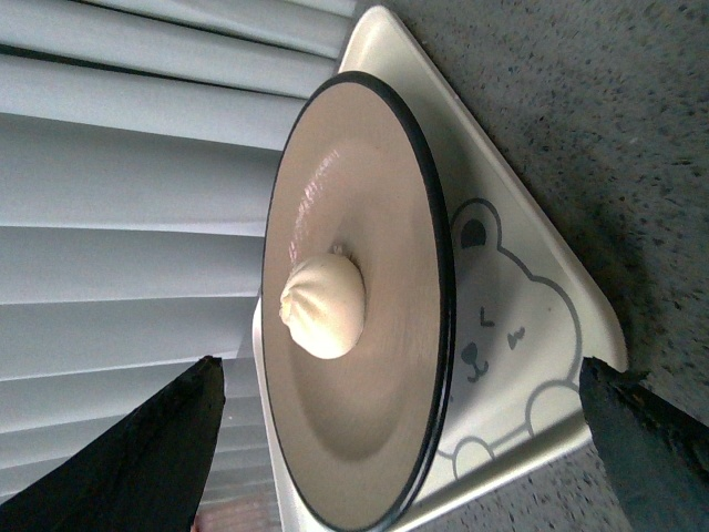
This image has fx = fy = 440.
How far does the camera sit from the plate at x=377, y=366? Around 21.9 cm.
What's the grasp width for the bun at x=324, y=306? Around 4.6 cm.
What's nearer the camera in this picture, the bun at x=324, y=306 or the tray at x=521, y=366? The tray.
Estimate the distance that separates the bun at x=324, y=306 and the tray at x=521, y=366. Around 9.6 cm.
